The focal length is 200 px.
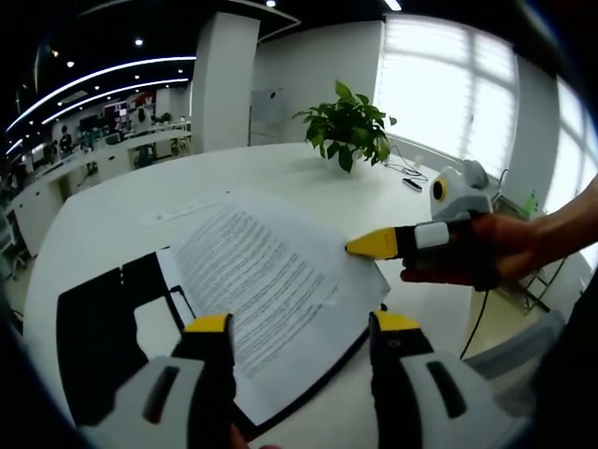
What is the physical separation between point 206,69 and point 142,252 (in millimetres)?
2676

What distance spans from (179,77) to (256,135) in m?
4.85

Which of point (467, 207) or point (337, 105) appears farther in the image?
point (337, 105)

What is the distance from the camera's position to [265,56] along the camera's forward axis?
103.98 inches

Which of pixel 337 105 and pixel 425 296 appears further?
pixel 337 105

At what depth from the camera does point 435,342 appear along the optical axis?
18.8 cm

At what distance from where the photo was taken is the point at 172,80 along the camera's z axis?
432.2cm

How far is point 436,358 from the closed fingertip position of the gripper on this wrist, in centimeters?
8.3

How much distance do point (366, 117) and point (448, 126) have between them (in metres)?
1.70

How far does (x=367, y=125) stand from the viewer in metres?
0.67

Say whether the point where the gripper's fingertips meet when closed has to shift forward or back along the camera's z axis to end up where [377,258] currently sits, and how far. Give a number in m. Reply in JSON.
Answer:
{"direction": "forward", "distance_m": 0.065}

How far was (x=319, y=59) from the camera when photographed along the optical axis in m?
2.09

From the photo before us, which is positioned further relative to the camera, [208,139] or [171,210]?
[208,139]

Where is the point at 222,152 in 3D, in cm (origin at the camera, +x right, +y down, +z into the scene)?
(-41.6, -38.4, 93.5)

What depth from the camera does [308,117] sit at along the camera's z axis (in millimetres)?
762

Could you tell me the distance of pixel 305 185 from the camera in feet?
2.00

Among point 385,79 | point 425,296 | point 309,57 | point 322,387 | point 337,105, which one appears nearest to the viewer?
point 322,387

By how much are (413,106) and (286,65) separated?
6.935 ft

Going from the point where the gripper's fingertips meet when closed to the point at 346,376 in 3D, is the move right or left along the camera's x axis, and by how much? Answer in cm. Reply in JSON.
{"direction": "right", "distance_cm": 4.5}

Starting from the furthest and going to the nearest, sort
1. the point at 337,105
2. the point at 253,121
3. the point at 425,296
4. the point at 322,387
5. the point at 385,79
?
the point at 253,121 > the point at 385,79 > the point at 337,105 > the point at 425,296 > the point at 322,387

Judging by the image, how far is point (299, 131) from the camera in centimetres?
275.5

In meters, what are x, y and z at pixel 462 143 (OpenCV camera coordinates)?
(1.731, -0.874, 1.458)

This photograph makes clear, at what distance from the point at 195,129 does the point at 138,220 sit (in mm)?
2659

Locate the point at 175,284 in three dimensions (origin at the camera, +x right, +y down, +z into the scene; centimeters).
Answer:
(-17.7, 8.4, 22.6)

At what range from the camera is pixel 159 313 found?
0.18 metres

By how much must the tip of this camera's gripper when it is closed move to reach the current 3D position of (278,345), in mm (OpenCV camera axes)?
(-27, 67, 60)

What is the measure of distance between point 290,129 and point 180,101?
5.65m
